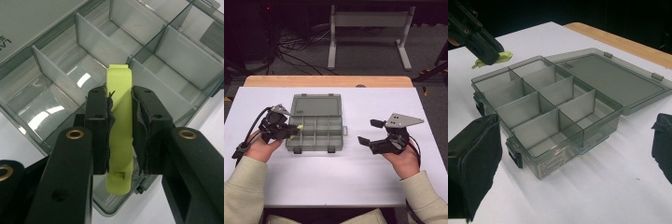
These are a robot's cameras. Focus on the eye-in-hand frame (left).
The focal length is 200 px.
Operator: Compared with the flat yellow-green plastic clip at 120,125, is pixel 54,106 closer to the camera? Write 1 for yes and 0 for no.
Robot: 0
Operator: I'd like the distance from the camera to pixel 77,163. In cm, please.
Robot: 5.7 cm, roughly.
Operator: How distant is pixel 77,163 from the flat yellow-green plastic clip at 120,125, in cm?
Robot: About 4.0 cm.
